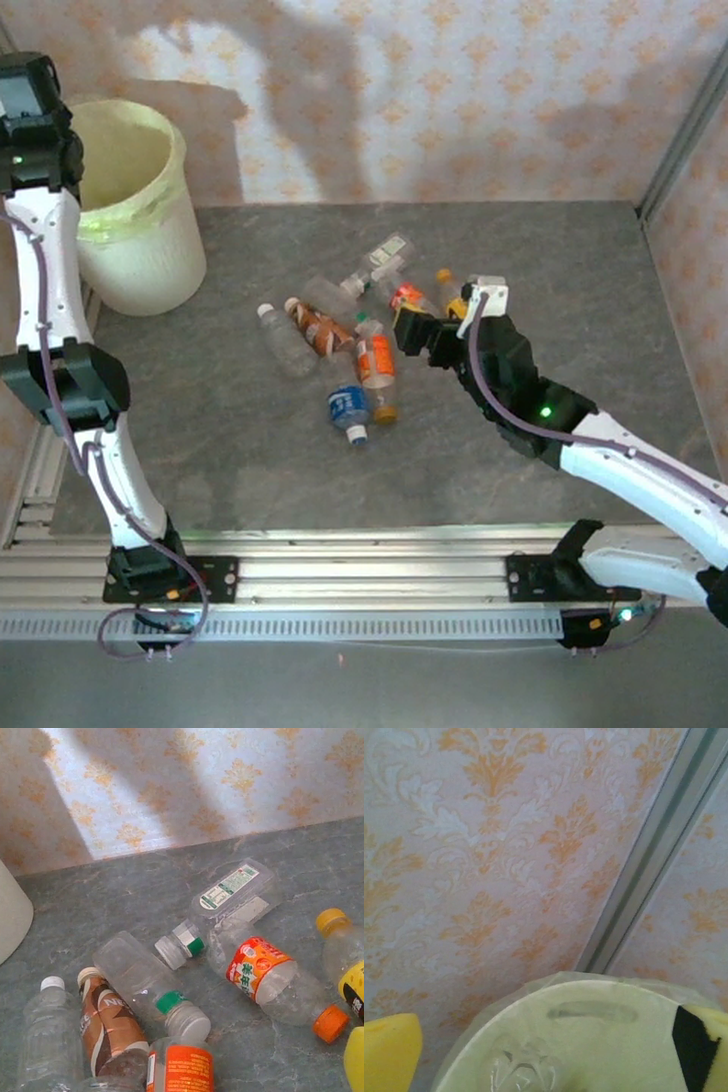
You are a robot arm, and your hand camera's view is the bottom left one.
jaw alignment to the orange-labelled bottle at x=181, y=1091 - Right 0.5 inches and down 7.1 inches.
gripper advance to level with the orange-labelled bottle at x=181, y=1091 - 4.8 inches.
